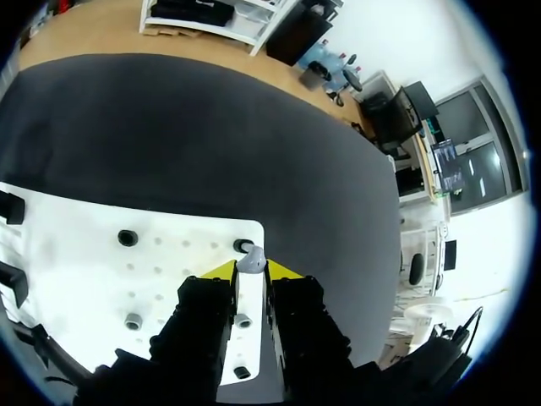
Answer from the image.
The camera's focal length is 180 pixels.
Prompt: Say whether the black peg at pixel (238, 245) is located less than 6 centimeters from the camera that shot this.
Response: No

Prompt: I want to know how far the point at (254, 161) is from the camera. [cm] Reply in plain English.
Response: Seen from the camera, the point at (254, 161) lies at a depth of 15.8 centimeters.

Prompt: the depth at the point at (340, 261) (cm)? Reply in plain English.
Response: Looking through the camera, the point at (340, 261) is about 18.5 centimeters away.

Prompt: closest to cam between the point at (199, 132) and the point at (250, 123)? Reply in plain English.
Response: Out of the point at (199, 132) and the point at (250, 123), closest to the camera is the point at (199, 132).

Prompt: I want to know how far the black peg at pixel (238, 245) is from the point at (340, 261). [cm] Reply in plain English.
Response: distance from the black peg at pixel (238, 245) to the point at (340, 261) is roughly 13.2 centimeters

Prompt: How far away from the viewer does the point at (188, 81) sit (cm)? Reply in plain English.
Response: The point at (188, 81) lies at roughly 14.3 centimeters from the camera.

Prompt: Judge whether the point at (155, 210) lies more than 20 centimeters away from the camera.
Response: No

